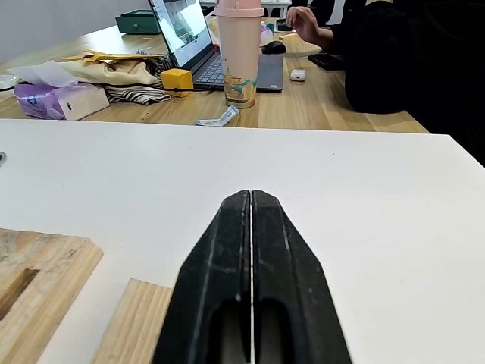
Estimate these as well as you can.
Is it false or true that the cup lies on the side of the tissue pack opposite the left?

True.

If the tissue pack tows the cup behind it, which way is the pair heading in the image, right or left?

Left.

If y increases upward from the bottom of the image, is the y of the tissue pack minus the y of the cup negative or positive?

Negative.

